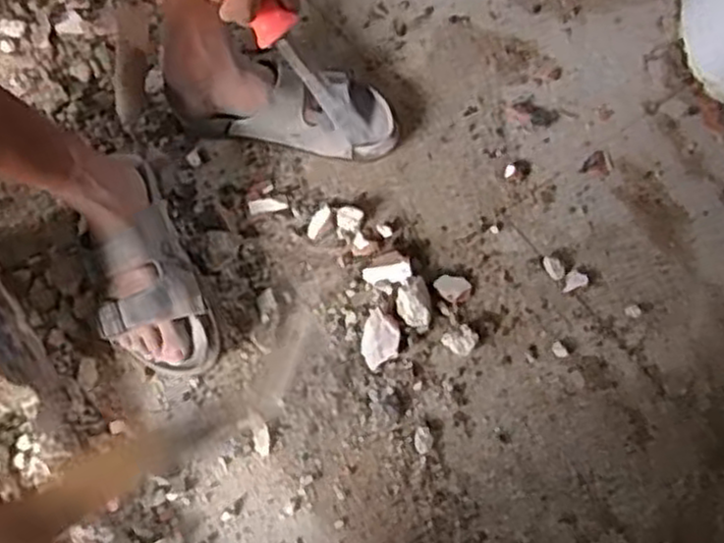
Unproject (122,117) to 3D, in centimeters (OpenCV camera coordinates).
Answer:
(-27.1, -17.5, 86.8)

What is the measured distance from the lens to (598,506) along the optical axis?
2.375 ft

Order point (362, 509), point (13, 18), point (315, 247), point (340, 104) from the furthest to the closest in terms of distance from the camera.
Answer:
1. point (13, 18)
2. point (315, 247)
3. point (362, 509)
4. point (340, 104)

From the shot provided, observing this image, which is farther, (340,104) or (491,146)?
(491,146)

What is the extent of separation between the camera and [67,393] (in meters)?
0.783

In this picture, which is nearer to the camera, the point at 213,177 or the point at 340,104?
the point at 340,104

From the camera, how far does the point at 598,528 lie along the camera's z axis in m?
0.714

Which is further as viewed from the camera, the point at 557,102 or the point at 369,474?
the point at 557,102

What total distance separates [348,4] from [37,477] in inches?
26.09

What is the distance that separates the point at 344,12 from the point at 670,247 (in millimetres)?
492

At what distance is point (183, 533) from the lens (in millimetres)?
735

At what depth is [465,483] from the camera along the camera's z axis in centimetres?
73.7

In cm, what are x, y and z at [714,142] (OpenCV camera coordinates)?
(39.9, -14.6, 86.7)

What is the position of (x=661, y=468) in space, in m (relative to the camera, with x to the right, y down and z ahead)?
(0.285, 0.188, 0.729)

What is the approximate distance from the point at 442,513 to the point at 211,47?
1.715 ft

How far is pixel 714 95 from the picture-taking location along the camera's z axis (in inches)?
35.10

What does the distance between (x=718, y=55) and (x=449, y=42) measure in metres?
0.312

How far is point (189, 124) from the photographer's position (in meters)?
0.889

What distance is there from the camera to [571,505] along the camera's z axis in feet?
2.377

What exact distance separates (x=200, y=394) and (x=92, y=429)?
0.362 feet

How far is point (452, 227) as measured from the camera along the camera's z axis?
2.792 feet

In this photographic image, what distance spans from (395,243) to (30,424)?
1.344ft

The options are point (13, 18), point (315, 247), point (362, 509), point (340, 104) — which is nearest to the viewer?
point (340, 104)
